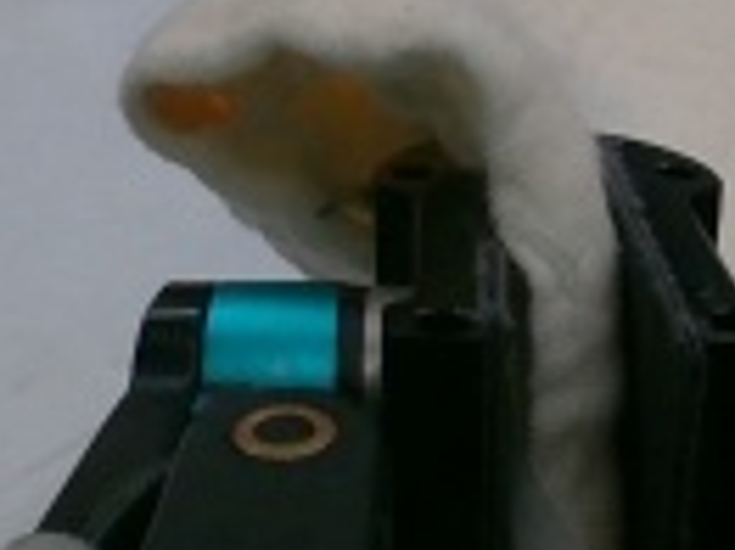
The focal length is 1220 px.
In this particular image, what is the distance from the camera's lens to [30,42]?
356 millimetres

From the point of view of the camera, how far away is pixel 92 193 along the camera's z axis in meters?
0.304

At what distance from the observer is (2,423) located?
24.7 cm

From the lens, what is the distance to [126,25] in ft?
1.201
